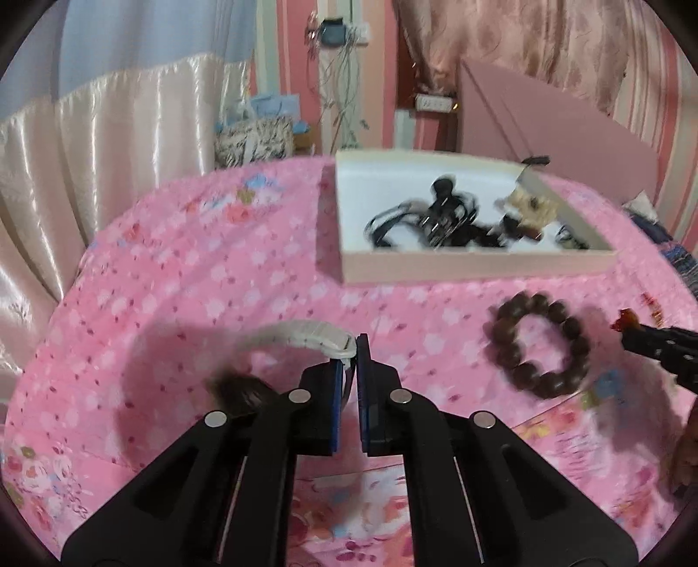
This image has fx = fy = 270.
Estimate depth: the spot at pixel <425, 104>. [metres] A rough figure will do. 0.86 metres
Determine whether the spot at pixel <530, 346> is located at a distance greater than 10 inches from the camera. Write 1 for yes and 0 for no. 0
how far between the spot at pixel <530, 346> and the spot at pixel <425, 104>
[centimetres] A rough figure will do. 102 centimetres
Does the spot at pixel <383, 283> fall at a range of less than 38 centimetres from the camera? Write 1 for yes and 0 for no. 1
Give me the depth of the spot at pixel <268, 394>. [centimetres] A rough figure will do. 13 centimetres
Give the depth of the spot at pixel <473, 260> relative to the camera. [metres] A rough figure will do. 0.20 metres
